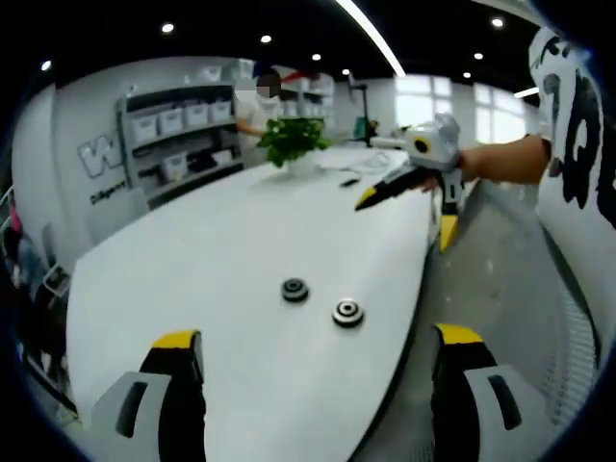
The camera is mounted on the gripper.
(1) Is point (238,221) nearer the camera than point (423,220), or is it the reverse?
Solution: point (423,220)
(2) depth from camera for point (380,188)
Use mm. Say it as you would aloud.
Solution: three hundred twenty-two millimetres
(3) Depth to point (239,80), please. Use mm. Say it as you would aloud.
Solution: two thousand eleven millimetres
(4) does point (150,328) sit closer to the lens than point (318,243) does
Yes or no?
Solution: yes
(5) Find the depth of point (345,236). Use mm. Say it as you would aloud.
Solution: four hundred fifty-nine millimetres
